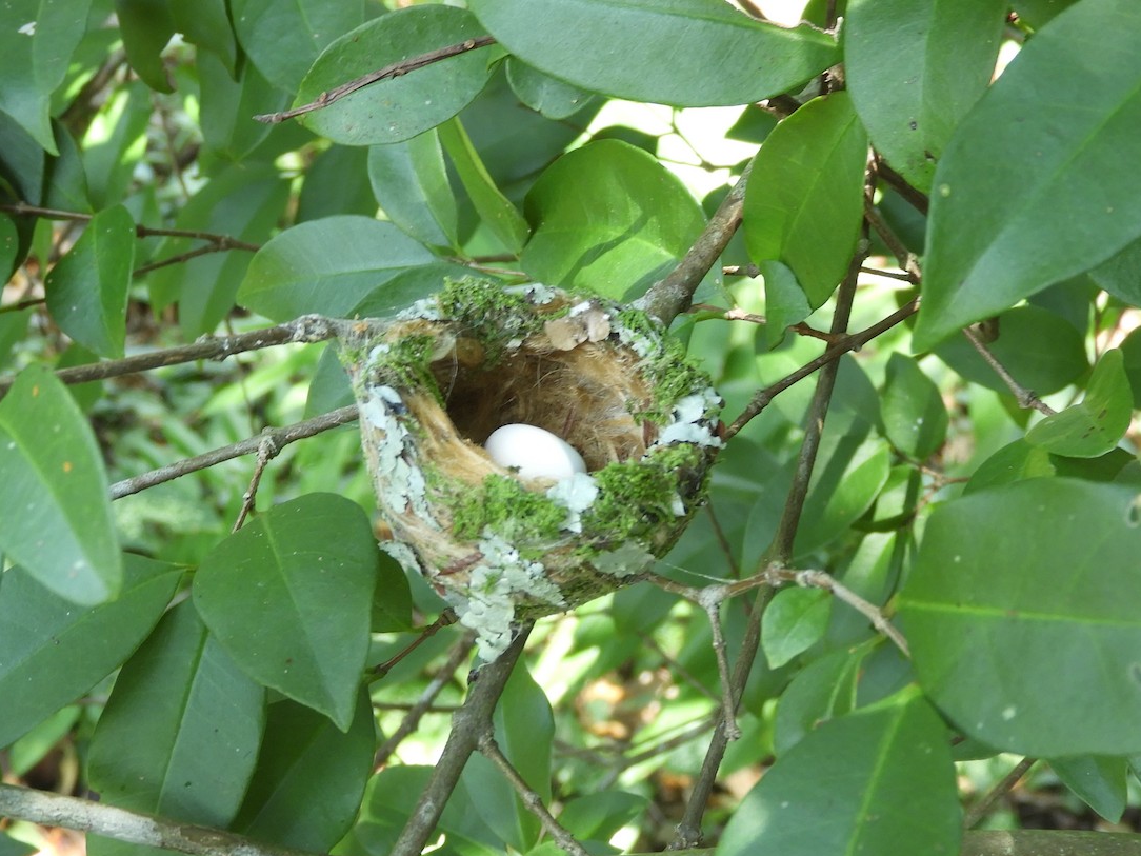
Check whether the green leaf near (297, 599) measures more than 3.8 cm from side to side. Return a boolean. False
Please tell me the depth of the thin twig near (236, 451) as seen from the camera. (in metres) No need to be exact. It's 0.18 m away.
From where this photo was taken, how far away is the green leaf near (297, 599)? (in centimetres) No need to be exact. 18 cm, roughly.
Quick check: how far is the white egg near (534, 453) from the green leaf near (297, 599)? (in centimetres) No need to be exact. Just about 6 cm.
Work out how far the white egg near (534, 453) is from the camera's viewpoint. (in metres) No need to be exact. It's 0.22 m away.
